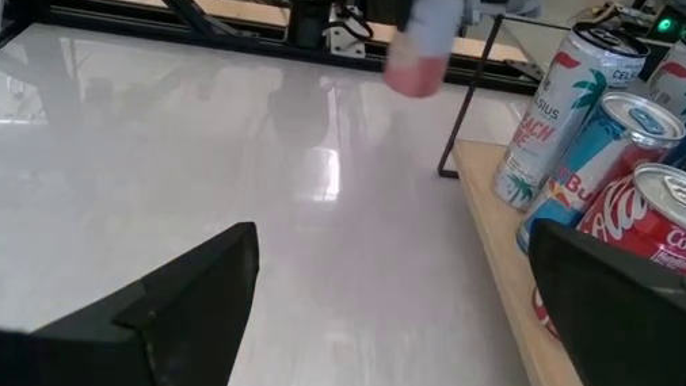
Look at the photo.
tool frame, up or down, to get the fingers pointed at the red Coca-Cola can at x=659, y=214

down

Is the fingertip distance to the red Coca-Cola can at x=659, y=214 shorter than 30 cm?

yes

